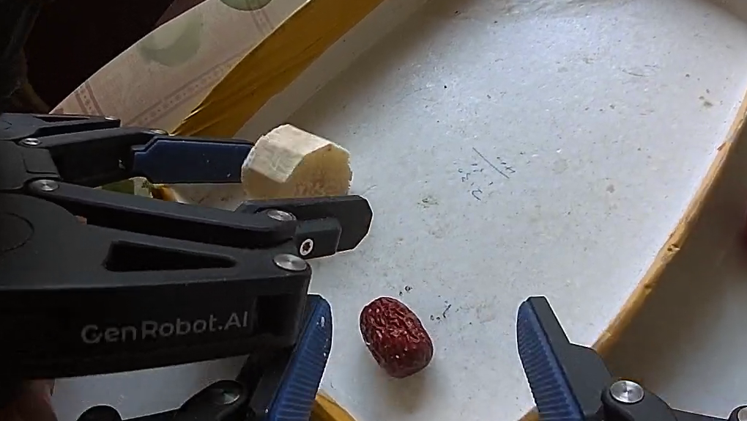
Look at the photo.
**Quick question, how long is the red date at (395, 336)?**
3.0 centimeters

